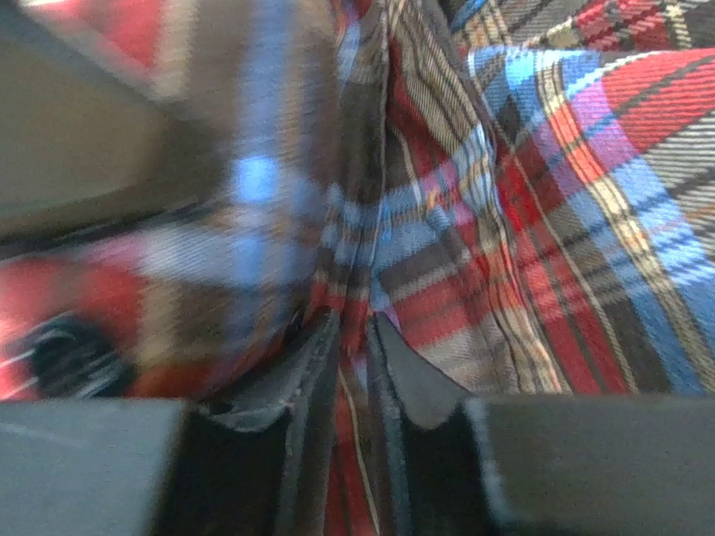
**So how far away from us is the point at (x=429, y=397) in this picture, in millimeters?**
81

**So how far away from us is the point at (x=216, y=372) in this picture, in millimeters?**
95

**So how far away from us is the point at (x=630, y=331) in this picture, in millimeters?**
97

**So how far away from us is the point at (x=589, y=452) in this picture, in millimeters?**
32

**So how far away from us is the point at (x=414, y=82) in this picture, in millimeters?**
129

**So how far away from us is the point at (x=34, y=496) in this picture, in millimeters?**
31

